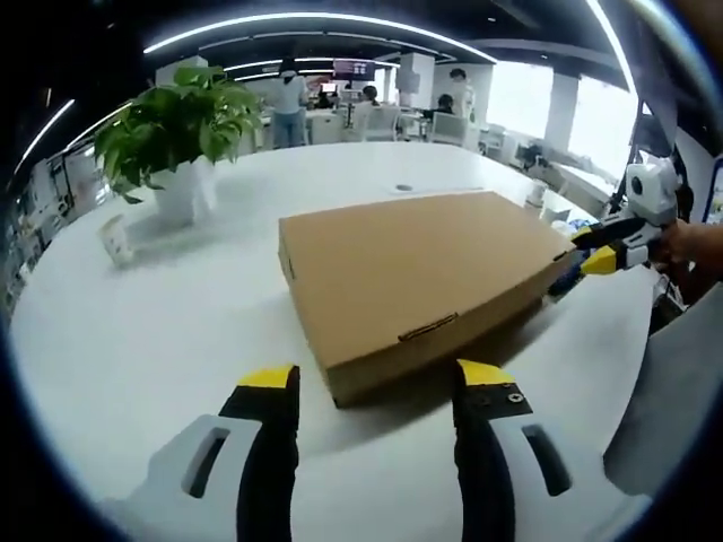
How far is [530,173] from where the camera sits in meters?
3.606

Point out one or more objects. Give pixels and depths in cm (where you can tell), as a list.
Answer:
- closed brown cardboard shoe box (419, 277): 15.9 cm
- round white table (168, 340)
- potted plant (174, 129)

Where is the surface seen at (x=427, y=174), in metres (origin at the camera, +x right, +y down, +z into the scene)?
(0.161, -0.252, 0.646)

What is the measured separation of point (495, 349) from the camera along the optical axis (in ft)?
0.698

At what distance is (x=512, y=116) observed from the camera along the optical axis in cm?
396.8

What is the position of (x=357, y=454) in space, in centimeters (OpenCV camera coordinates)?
(-1.1, 14.3, 13.5)

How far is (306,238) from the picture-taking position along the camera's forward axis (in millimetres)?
190

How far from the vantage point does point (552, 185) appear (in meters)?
3.299

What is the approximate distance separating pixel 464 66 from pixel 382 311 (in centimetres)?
721.7

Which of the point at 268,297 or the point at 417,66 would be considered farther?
the point at 417,66

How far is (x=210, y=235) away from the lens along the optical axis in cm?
34.9

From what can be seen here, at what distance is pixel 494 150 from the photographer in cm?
383.0

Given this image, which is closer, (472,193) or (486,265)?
(486,265)

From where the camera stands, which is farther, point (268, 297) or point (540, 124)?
point (540, 124)

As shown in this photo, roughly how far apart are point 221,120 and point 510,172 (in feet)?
3.362

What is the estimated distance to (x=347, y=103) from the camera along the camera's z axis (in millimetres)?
2820

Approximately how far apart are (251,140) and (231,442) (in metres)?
3.262

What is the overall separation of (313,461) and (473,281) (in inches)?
7.00
